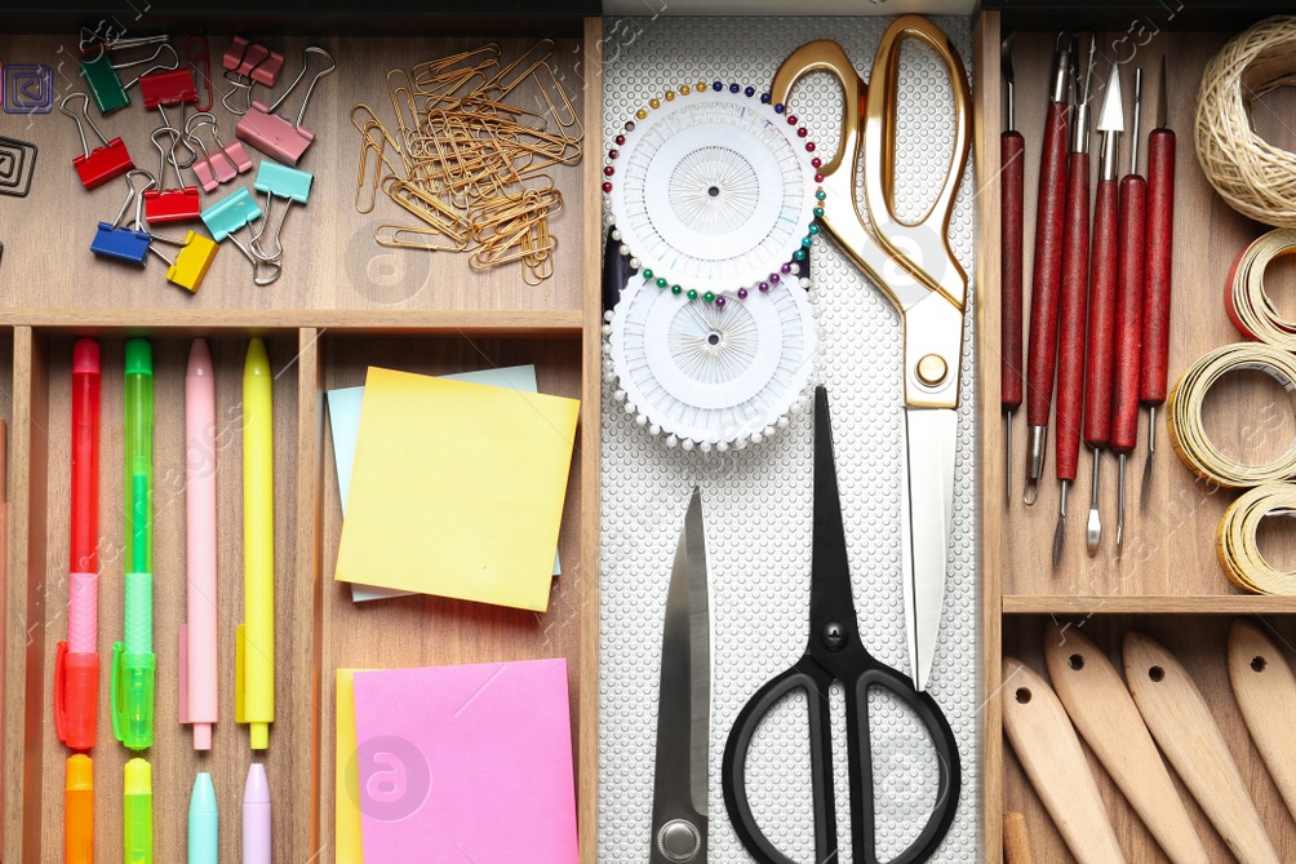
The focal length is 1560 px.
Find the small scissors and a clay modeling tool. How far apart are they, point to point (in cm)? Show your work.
Small scissors: at (904, 283), depth ≈ 55.1 cm
Clay modeling tool: at (1073, 310), depth ≈ 53.5 cm
Gap across the image ≈ 5.7 cm
Depth gap = 55.1 − 53.5 = 1.6 cm
Distance = √(gap across the image² + depth gap²) = √(5.7² + 1.6²) = 5.9 cm
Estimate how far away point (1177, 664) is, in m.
0.548
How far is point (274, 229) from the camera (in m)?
0.544
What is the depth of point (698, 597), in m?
0.553
